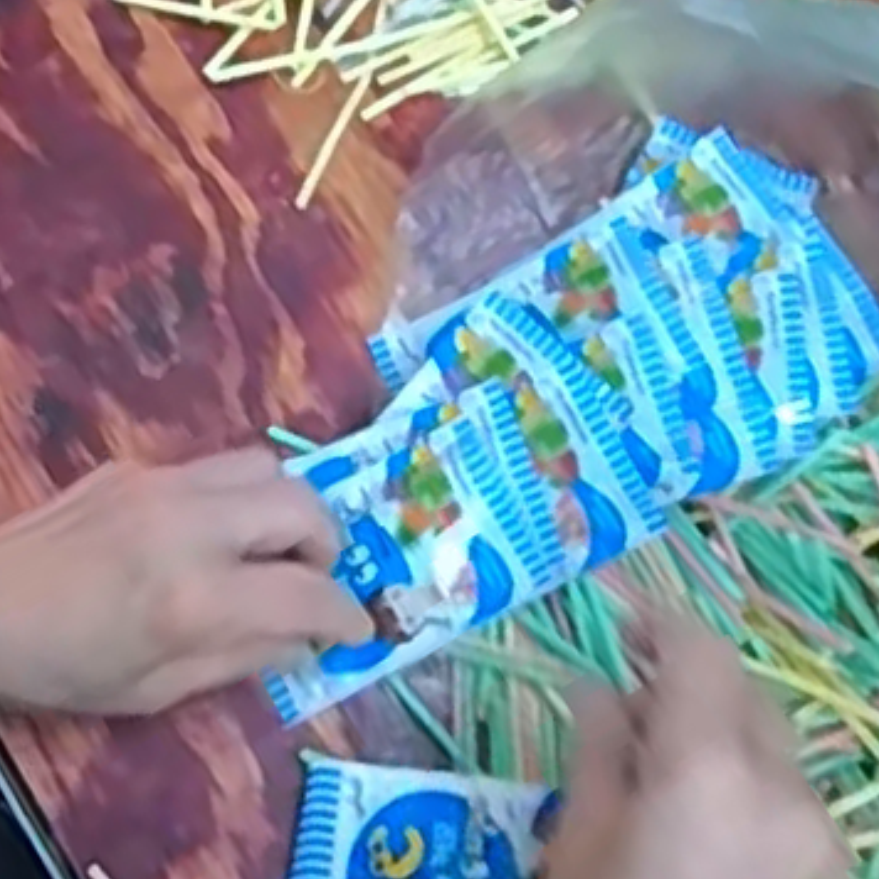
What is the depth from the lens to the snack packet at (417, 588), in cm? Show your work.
Opposite edges: (267, 689), (559, 536)
Physical span parallel to the image plane ≈ 11.1 cm
Apparent span = √((559 - 267)² + (689 - 536)²) = 330 px
Focal length ≈ 1420 px
Distance from the camera = focal length × physical span / apparent span = 1420 × 11.1 / 330 = 47.8 cm
